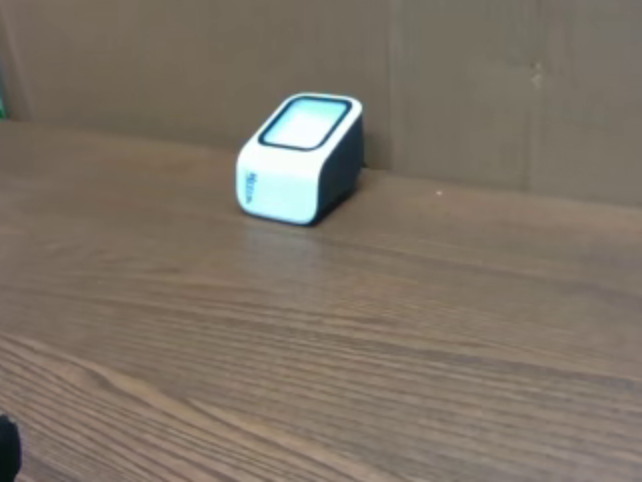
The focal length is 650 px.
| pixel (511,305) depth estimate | 46 cm |
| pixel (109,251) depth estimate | 58 cm |
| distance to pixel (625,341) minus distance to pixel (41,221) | -23 cm |
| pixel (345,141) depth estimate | 60 cm |
